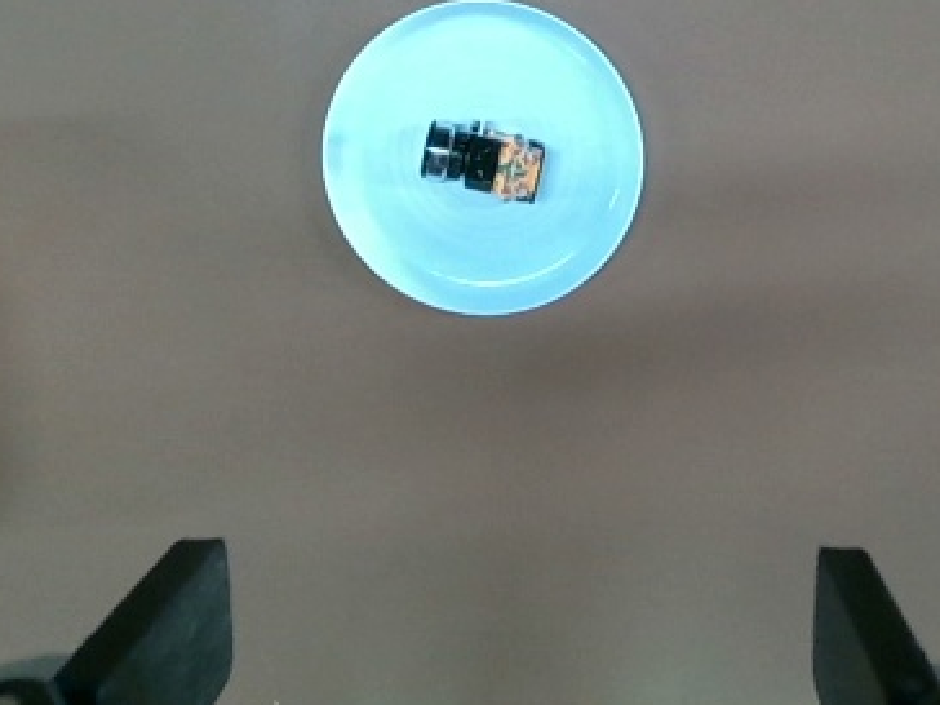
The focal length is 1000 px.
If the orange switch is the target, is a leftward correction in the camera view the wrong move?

No.

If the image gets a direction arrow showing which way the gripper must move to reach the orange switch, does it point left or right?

Left.

